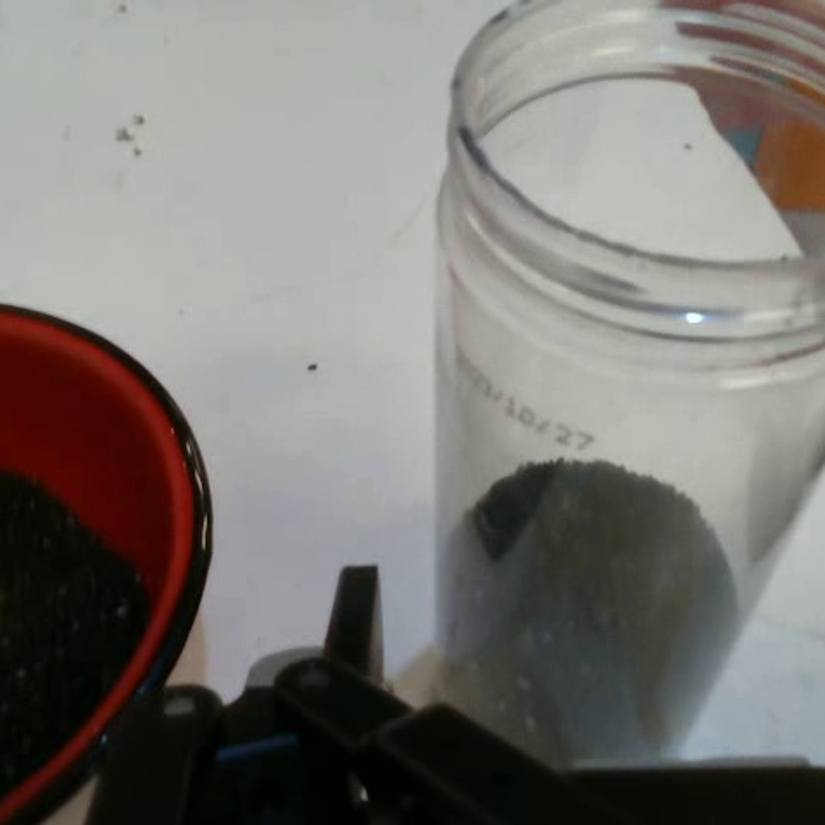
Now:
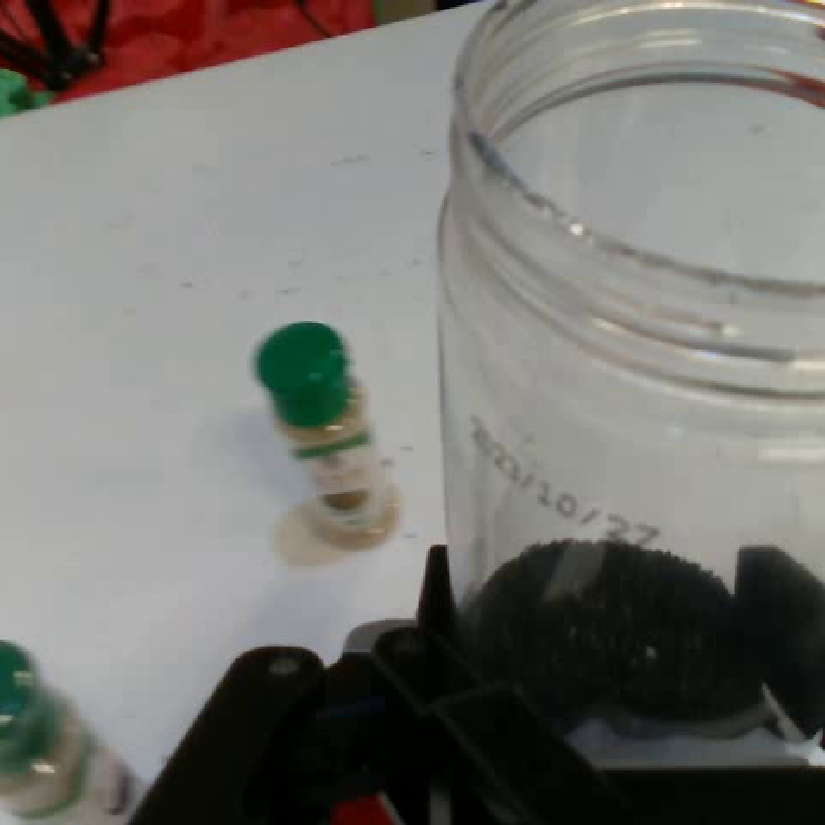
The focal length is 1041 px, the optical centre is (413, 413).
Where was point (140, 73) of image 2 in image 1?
out of view
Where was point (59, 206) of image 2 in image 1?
out of view
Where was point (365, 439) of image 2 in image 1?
out of view
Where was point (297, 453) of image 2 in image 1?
out of view
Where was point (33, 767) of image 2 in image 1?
out of view
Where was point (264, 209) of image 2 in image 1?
out of view
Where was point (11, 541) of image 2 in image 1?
out of view
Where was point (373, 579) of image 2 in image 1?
out of view
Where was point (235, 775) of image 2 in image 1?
out of view
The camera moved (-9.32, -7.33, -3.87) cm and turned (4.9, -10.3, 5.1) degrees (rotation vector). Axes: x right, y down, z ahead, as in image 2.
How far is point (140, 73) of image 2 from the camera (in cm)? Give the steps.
In image 1: out of view, so can't triangulate
Depth by eye: about 93.6 cm
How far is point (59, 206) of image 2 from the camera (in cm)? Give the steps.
In image 1: out of view, so can't triangulate
Depth by eye: about 69.4 cm
